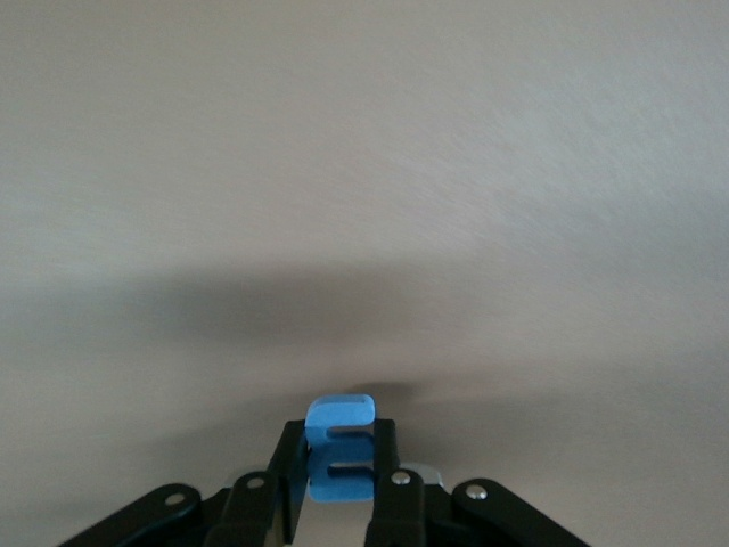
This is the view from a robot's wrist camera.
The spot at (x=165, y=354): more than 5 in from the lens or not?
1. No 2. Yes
2
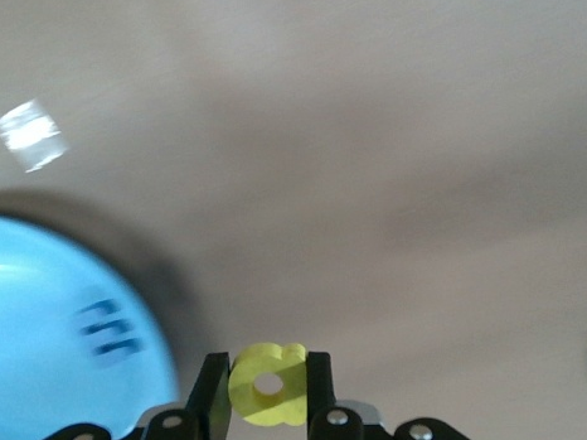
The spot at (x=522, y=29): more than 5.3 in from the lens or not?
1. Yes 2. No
1
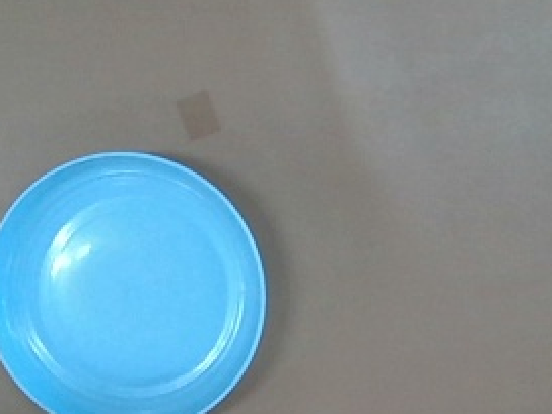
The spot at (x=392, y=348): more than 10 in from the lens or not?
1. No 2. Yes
2
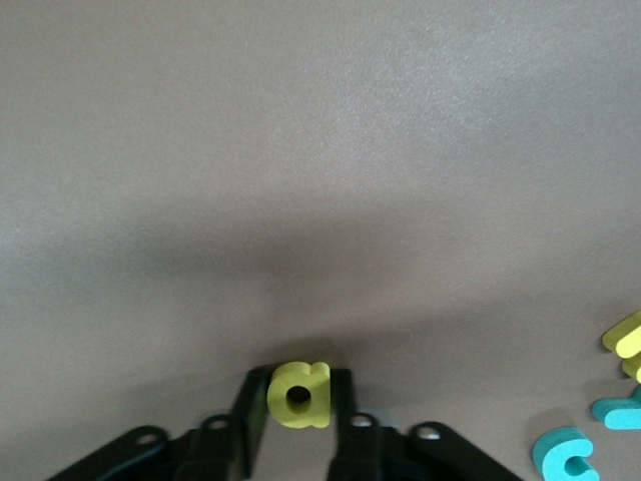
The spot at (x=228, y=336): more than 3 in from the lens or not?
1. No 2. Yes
2
